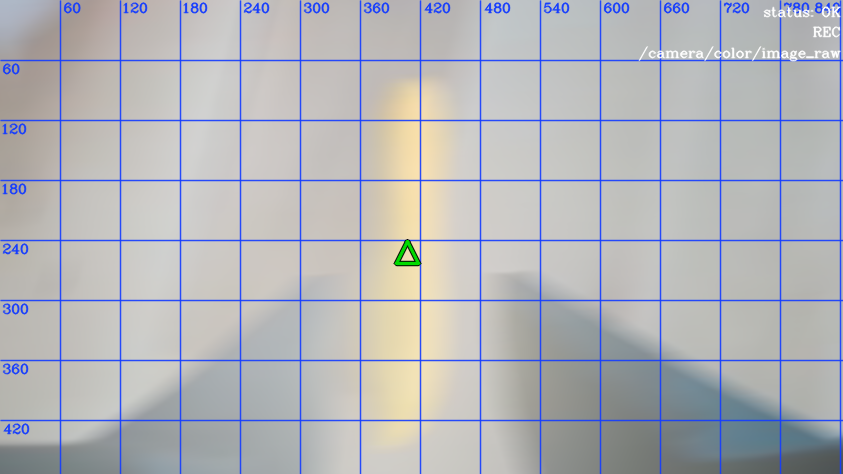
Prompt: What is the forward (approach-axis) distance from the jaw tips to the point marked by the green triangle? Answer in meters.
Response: 0.012 m

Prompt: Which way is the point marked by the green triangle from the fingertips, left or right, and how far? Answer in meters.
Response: 0.002 m to the left

